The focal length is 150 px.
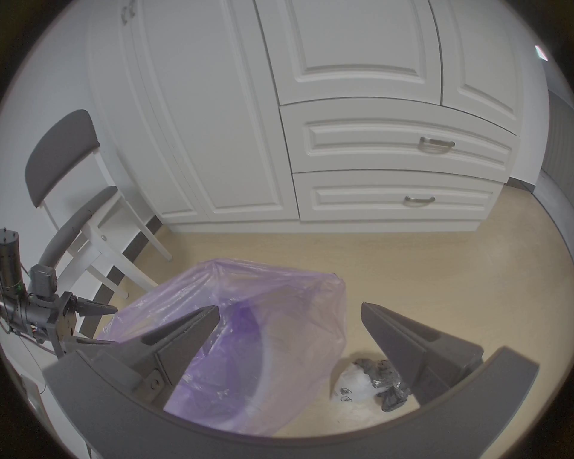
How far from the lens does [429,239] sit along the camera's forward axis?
464 mm

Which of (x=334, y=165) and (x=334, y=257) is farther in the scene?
(x=334, y=257)

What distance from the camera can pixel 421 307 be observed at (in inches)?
12.67

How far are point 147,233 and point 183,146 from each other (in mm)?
414

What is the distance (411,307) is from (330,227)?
1.229ft

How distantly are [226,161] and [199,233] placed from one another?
0.48 m

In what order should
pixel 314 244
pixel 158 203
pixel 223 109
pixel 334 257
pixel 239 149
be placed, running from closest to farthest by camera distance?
1. pixel 223 109
2. pixel 239 149
3. pixel 334 257
4. pixel 314 244
5. pixel 158 203

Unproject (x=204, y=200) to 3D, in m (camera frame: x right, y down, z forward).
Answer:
(-0.332, -0.117, 0.570)

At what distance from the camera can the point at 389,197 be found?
42.1cm

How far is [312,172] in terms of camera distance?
41.9 centimetres

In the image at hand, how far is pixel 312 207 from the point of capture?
50.6 centimetres

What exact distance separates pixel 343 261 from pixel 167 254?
0.79 meters

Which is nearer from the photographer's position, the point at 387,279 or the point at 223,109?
the point at 223,109

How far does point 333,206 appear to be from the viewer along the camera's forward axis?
490 millimetres

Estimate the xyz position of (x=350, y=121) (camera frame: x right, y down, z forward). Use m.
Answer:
(0.147, -0.251, 0.301)

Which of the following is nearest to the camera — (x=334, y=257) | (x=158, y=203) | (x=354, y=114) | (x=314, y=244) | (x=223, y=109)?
(x=354, y=114)

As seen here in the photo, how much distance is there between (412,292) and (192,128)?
31.85 inches

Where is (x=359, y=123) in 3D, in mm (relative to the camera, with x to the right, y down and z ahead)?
(169, -247, 299)

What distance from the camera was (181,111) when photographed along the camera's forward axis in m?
0.33

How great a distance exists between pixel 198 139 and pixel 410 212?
716mm

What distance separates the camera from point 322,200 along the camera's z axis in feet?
1.58

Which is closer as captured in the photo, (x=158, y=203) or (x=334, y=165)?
(x=334, y=165)

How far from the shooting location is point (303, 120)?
32.1cm
